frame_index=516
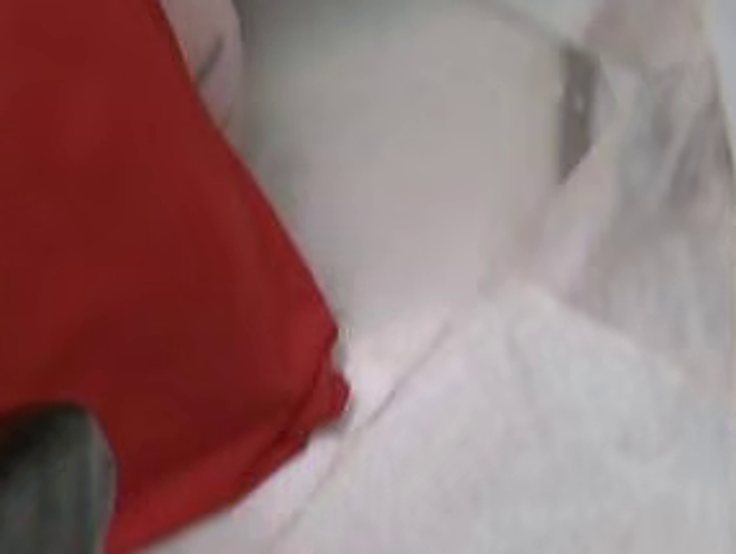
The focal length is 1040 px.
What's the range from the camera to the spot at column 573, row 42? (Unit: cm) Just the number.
74.7

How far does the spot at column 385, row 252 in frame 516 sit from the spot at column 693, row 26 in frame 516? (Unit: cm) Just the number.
26.7

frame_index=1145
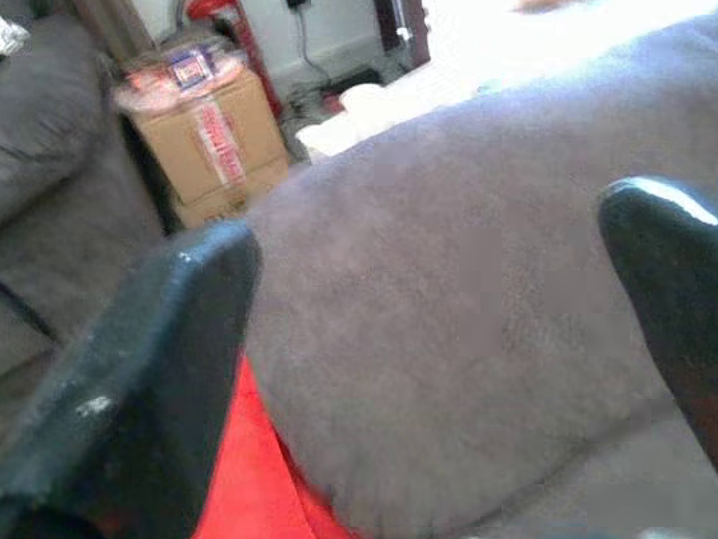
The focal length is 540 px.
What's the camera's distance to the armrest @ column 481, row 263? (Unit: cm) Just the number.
32.2

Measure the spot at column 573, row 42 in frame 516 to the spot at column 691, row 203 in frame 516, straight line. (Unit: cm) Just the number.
14.5

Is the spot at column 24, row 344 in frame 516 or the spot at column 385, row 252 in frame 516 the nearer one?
spot at column 24, row 344 in frame 516

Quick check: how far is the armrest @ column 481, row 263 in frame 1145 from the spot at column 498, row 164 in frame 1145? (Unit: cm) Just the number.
7.8

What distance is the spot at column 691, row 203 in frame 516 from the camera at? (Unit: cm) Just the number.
69.2

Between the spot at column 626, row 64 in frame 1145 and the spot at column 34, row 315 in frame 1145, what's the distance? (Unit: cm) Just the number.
89.6

